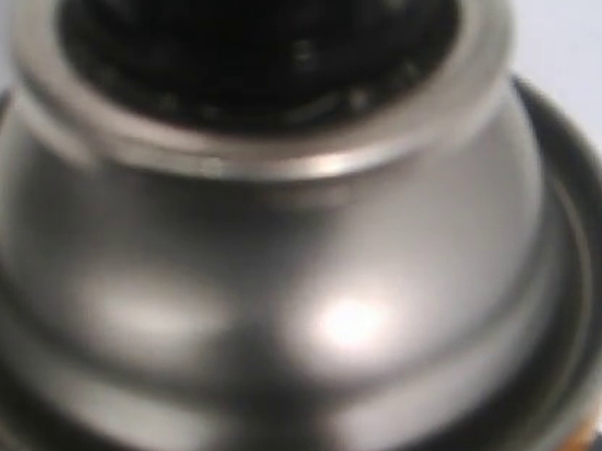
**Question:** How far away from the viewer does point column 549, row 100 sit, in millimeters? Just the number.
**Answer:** 198

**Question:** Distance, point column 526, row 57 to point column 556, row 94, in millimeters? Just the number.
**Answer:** 13

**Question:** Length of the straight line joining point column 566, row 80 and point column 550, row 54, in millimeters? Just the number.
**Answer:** 8

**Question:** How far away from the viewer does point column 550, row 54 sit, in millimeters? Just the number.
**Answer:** 197

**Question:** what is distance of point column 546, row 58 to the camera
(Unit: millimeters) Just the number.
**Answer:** 197

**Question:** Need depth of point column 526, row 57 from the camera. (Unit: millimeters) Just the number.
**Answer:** 196

